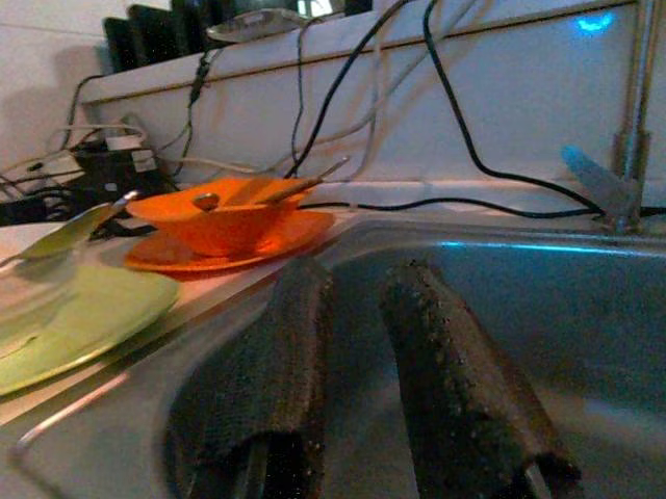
(1) How much larger is the depth of pixel 168,139 than that of pixel 273,361 (centimeters)?
Solution: 66.5 centimeters.
(2) How much larger is the depth of pixel 132,27 than that of pixel 23,438 (centimeters)?
Solution: 53.7 centimeters.
(3) How much larger is the depth of pixel 498,209 than that of pixel 447,441 (centimeters)?
Solution: 39.4 centimeters.
(4) i need the depth for pixel 235,41
I need it in centimeters.
Solution: 55.7 centimeters.
(5) Can you measure pixel 447,441 to pixel 235,41 (centimeters)?
Solution: 59.5 centimeters.
(6) Say how far pixel 498,209 is from pixel 23,438. I need it in centimeters.
Solution: 43.9 centimeters.
(7) So how far is pixel 132,27 from pixel 168,139 (centimeters)?
Solution: 20.8 centimeters.
